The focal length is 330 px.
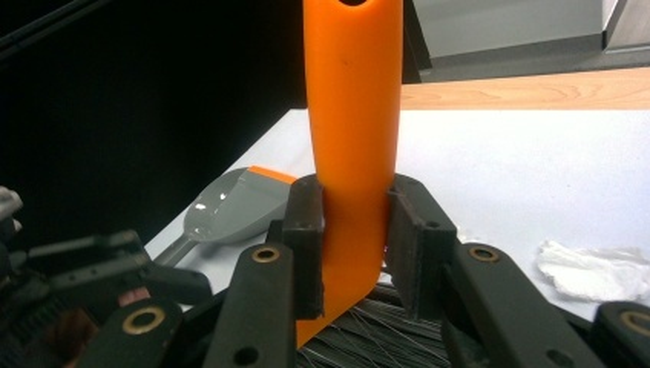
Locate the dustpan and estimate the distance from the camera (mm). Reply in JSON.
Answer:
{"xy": [227, 207], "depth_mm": 496}

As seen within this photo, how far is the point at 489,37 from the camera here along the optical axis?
1.716 meters

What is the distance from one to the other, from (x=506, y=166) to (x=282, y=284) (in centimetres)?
30.1

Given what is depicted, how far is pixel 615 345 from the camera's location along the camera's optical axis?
5.4cm

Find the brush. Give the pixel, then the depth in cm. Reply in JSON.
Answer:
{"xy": [353, 114], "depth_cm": 8.4}

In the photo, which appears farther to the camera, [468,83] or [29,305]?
[468,83]

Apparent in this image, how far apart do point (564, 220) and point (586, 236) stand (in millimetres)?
19

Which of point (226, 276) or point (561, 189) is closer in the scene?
point (561, 189)

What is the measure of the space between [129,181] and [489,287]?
678mm

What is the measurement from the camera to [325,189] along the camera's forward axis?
0.307 feet

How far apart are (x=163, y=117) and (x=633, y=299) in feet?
2.284

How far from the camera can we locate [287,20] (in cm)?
82.4

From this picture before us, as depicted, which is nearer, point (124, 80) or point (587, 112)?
point (587, 112)

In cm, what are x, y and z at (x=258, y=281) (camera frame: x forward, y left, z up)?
(6.3, 1.2, -1.8)

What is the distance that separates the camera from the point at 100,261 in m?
0.190

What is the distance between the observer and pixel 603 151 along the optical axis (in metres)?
0.269

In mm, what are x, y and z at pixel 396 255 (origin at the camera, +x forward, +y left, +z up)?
(90, -19, -19)

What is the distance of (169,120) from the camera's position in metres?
0.652

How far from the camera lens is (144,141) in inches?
24.64
